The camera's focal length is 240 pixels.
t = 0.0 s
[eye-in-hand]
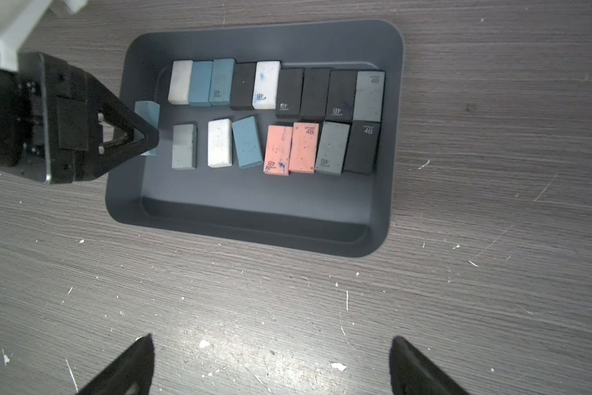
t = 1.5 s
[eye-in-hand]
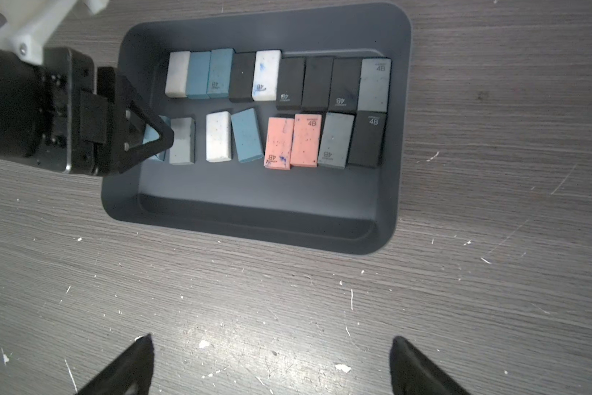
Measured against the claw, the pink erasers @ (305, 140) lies right.
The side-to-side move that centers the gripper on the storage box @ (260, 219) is 1.9 cm to the left.
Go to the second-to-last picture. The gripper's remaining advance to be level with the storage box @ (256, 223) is 15.8 cm.
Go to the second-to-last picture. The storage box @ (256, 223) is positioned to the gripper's left.
